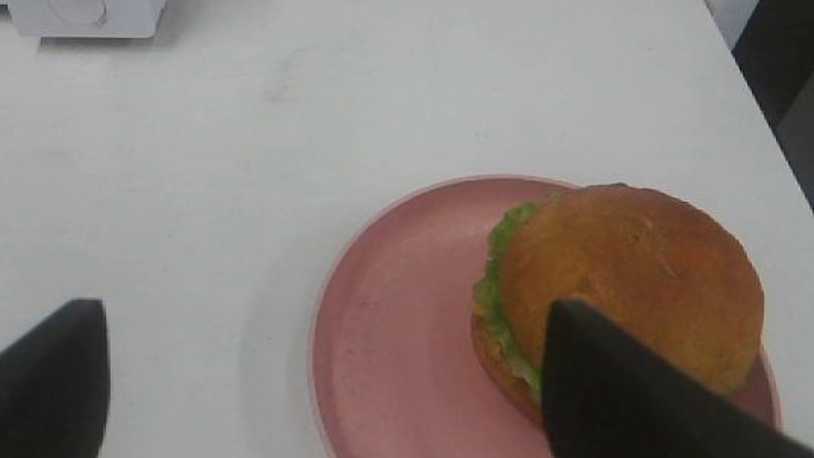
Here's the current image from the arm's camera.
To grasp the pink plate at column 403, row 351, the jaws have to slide right.
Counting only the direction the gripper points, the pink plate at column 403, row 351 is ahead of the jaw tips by 0.213 meters.
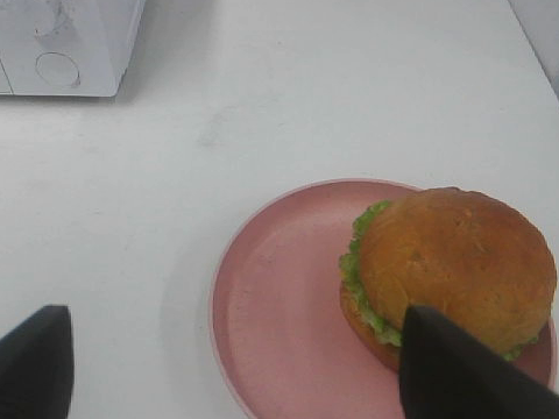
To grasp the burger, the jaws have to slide right.
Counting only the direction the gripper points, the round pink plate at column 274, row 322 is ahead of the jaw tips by 0.231 meters.
